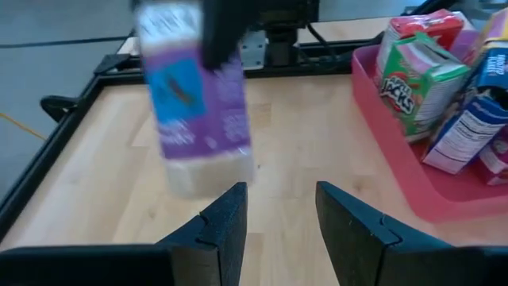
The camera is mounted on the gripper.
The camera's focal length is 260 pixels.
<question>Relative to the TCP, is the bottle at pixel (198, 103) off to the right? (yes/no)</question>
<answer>no</answer>
